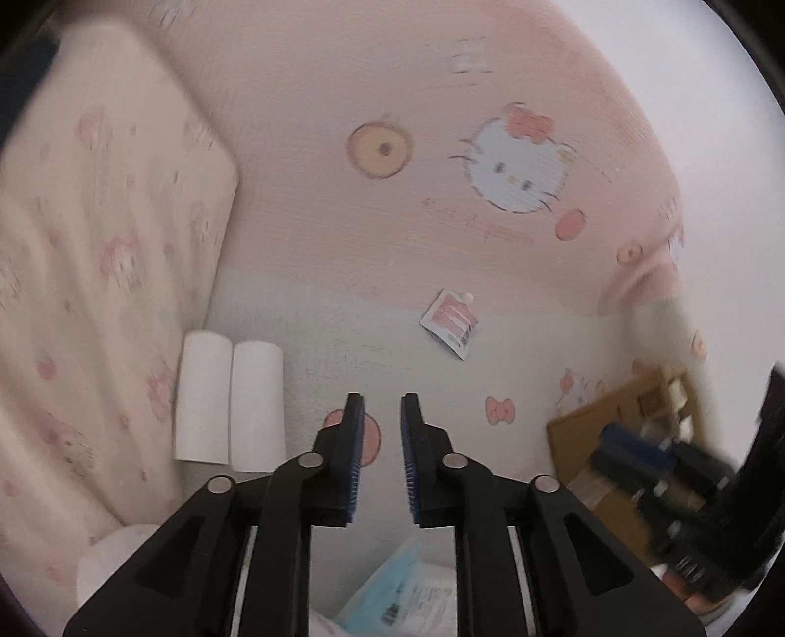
Operator: whats closer to the camera the pink Hello Kitty sofa seat or the small red-and-white pouch
Answer in a sentence.
Robot: Looking at the pink Hello Kitty sofa seat and the small red-and-white pouch, the camera sits closer to the pink Hello Kitty sofa seat.
Operator: Let's figure out how wide the small red-and-white pouch is. Round it. Answer in a sentence.
Robot: The real width of the small red-and-white pouch is roughly 0.07 m.
Operator: The pink Hello Kitty sofa seat at (344, 338) to the small red-and-white pouch at (450, 324), how far? Round it. Answer in a sentence.
Robot: The small red-and-white pouch lies at a distance from the pink Hello Kitty sofa seat of about 0.14 m.
